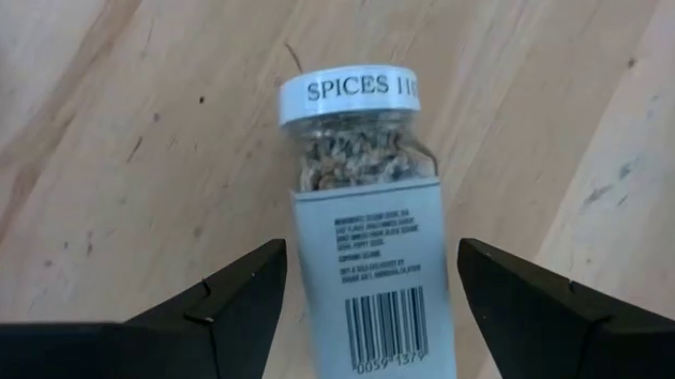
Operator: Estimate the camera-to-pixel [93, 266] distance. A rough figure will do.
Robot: 12 cm.
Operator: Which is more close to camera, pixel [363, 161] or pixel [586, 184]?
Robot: Pixel [363, 161].
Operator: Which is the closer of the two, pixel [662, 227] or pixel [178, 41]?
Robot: Pixel [178, 41].
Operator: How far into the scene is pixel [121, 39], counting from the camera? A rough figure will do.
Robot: 12 cm.
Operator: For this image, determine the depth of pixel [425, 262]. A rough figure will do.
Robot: 9 cm.
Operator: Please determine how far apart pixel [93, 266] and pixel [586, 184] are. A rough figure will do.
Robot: 20 cm.
